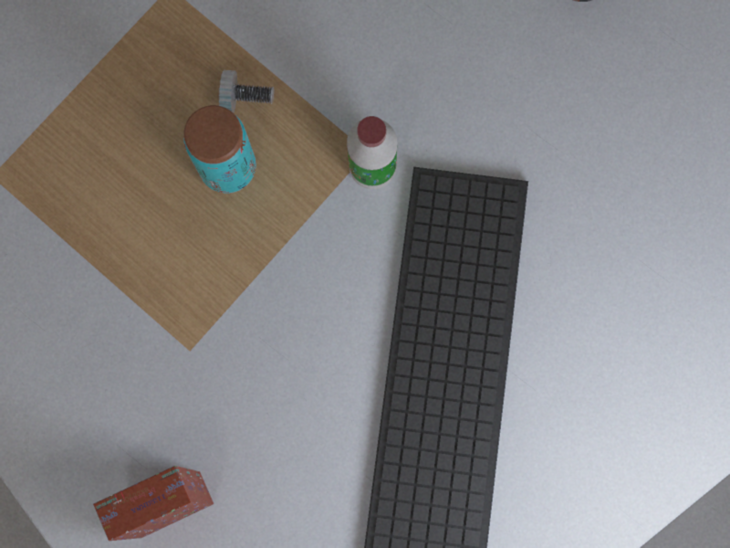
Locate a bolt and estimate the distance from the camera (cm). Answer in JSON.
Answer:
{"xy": [241, 91], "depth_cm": 144.7}

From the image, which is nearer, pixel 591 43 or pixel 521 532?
pixel 521 532

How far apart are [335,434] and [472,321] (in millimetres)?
193

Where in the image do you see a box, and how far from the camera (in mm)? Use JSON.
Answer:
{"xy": [153, 503], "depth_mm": 1227}

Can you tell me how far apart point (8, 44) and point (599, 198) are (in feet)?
2.304

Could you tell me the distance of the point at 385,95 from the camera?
1.477m

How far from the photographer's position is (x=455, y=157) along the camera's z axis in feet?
4.799

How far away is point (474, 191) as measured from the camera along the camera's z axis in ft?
4.716

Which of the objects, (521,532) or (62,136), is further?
(62,136)

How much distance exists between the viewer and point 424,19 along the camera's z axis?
1.494m

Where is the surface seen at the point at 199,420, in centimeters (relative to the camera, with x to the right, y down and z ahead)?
(-18.1, 16.0, 141.2)

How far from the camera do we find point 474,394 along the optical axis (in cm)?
139.6

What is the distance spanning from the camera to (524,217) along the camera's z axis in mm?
1436

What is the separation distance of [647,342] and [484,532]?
0.276 metres

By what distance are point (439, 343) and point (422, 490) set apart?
0.519 ft

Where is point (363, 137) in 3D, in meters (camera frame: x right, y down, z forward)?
(-0.001, -0.140, 1.322)

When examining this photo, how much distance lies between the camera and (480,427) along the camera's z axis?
4.558 feet

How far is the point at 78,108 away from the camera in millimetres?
1480
